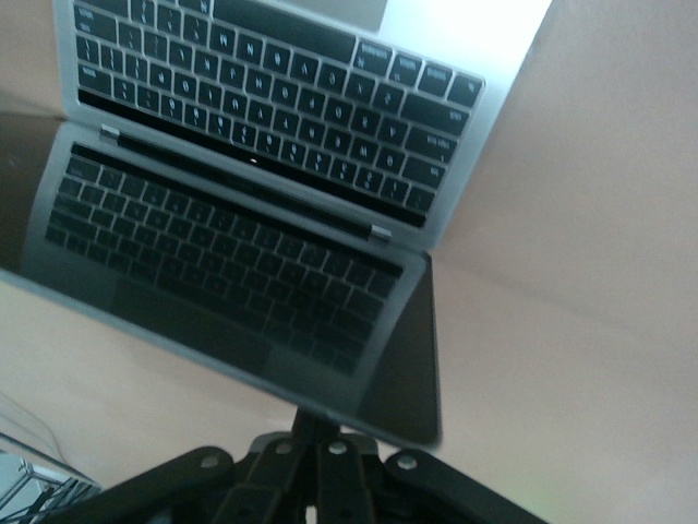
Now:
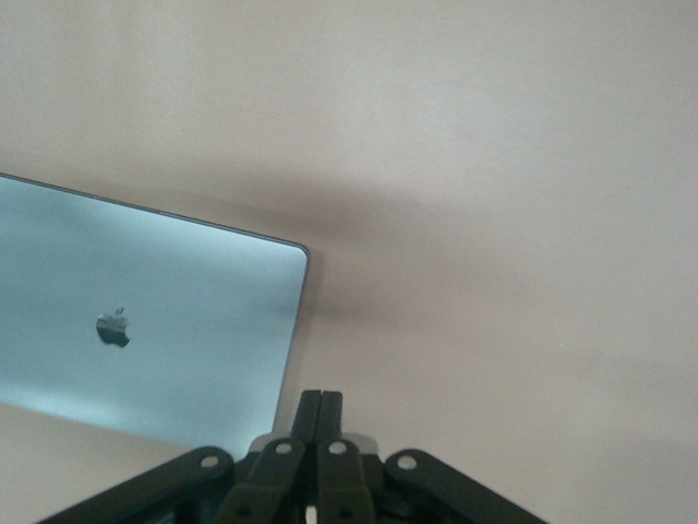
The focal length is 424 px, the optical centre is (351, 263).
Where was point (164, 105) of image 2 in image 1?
out of view
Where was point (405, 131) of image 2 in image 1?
out of view
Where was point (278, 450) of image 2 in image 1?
on the gripper
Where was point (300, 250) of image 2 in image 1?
out of view
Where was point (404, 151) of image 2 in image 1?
out of view
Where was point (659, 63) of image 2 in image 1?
out of view
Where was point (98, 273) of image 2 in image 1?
out of view
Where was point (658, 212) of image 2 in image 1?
out of view
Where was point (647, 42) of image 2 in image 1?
out of view
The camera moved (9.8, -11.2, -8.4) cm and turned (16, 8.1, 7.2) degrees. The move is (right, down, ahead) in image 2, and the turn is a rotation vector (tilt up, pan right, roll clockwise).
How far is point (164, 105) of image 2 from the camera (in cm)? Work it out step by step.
Same point in image 1: out of view, so can't triangulate
Depth by eye ≈ 32.1 cm
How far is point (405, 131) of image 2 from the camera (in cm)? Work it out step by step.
Same point in image 1: out of view, so can't triangulate
Depth by eye ≈ 31.8 cm
